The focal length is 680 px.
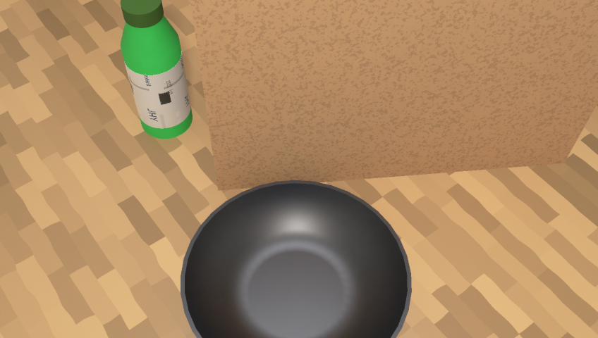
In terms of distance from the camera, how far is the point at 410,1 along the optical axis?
1.388 feet

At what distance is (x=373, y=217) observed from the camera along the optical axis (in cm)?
51.9

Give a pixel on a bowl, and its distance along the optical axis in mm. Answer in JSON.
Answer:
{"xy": [295, 267], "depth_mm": 524}

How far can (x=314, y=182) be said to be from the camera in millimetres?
533

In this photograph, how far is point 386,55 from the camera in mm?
460

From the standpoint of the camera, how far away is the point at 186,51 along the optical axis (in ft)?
2.178

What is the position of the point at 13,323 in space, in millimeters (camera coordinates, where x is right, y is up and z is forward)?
(-210, -113, 498)

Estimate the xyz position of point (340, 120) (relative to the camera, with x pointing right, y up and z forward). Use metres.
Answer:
(0.031, 0.036, 0.511)

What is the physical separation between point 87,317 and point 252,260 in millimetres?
129

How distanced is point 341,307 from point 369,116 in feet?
0.473

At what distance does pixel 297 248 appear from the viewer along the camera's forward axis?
533 millimetres

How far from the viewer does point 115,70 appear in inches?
25.50

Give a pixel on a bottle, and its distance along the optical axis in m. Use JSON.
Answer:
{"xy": [155, 69], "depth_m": 0.530}

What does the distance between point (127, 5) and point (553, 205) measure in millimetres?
376

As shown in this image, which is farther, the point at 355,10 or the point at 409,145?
the point at 409,145

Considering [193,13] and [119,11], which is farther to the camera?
[119,11]

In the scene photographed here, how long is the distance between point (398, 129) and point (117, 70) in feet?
0.935

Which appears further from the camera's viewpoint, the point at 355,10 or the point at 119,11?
the point at 119,11

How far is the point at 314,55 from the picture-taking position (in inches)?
17.81
